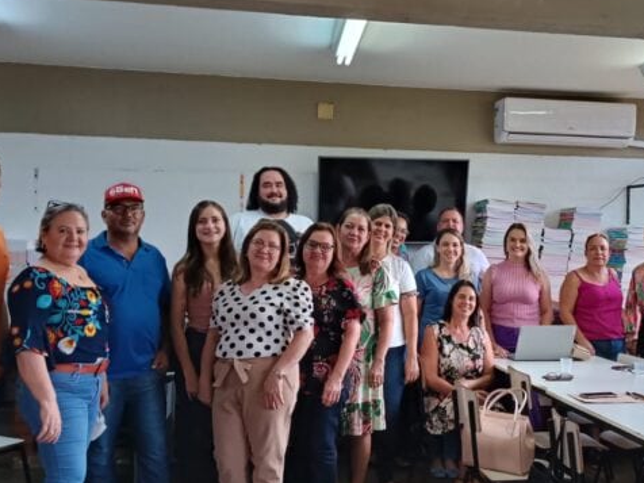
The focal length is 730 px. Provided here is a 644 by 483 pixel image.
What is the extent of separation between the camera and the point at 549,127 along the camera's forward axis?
6.56m

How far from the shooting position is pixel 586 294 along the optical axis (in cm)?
475

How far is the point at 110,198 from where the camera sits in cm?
324

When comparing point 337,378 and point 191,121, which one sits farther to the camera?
point 191,121

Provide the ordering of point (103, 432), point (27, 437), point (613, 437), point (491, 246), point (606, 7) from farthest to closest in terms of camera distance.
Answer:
point (491, 246)
point (27, 437)
point (613, 437)
point (103, 432)
point (606, 7)

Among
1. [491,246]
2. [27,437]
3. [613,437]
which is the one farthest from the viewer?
[491,246]

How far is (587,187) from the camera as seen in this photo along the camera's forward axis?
22.6 ft

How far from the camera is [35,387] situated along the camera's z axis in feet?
8.88

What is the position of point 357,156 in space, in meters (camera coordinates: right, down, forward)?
(0.33, -0.77, 6.60)

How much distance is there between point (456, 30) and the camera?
194 inches

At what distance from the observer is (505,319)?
4.66 m

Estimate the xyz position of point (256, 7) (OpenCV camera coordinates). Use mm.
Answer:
(-225, -824, 2625)

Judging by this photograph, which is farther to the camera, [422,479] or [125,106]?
[125,106]

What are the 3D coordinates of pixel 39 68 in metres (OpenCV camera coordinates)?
(-2.30, -1.43, 6.43)

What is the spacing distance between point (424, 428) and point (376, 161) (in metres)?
2.97

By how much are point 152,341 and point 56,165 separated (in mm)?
3618

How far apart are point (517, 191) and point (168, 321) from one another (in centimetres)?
428

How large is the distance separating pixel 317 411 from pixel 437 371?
3.06 ft

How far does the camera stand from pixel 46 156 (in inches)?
253

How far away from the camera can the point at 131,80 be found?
6.50 m

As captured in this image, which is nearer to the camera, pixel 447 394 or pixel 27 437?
pixel 447 394

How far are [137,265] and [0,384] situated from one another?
0.68 metres

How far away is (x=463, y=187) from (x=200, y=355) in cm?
381
